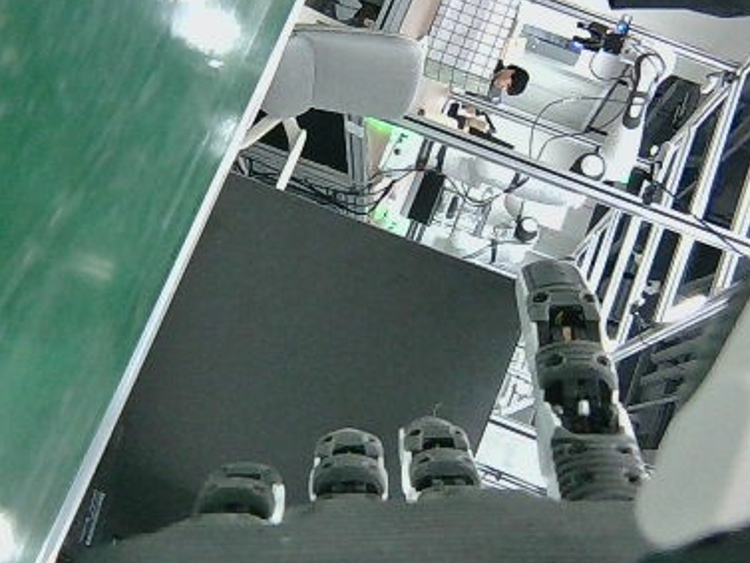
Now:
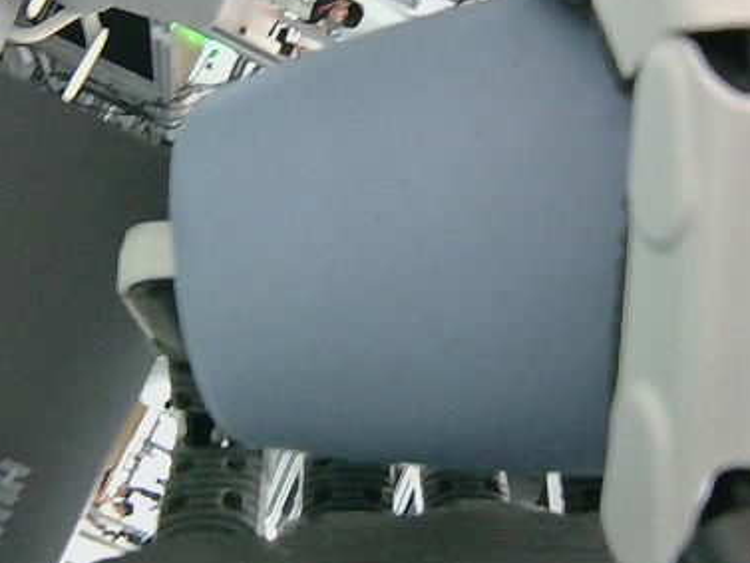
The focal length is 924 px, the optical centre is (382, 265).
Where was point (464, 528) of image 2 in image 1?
on the gripper
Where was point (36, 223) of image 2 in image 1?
[349, 344]
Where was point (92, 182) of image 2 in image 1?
[398, 300]
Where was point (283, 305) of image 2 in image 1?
out of view
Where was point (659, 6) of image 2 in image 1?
moved
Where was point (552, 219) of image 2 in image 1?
out of view
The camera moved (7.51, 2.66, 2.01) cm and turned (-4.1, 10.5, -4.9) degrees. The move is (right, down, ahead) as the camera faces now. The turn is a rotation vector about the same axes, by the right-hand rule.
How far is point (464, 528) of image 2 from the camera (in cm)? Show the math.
In image 1: it moves with the camera, so can't triangulate
Depth ≈ 10.2 cm
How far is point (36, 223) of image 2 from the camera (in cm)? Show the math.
In image 1: (349, 344)
Lens distortion: small
Without the rotation = (349, 344) rotated by (4.1, -10.5, 4.9) degrees = (173, 268)
Parallax in x = 173 - 36 = 137 px
Pixels from centre = 173 - 382 = -209 px
Depth = (focal length · move right - pixels from centre · move ahead) / parallax = (924 · 7.51 - (-209) · 2.01) / 137 = (6939.24 - (-420.09)) / 137 = 7359.33 / 137 = 53.7 cm
